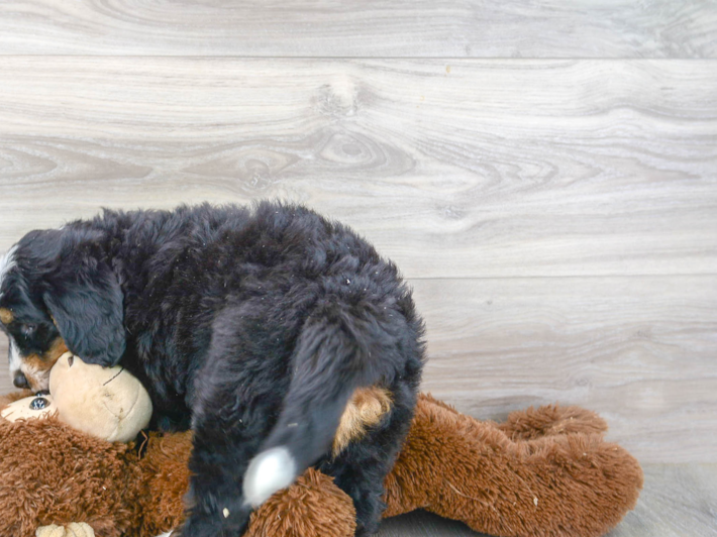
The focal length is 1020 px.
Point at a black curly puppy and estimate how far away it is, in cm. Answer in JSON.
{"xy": [225, 345], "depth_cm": 81.3}
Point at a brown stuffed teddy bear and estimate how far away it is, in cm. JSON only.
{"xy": [138, 485], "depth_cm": 91.1}
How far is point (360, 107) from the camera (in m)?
1.010
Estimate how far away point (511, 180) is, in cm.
103.1
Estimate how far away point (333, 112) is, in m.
1.010
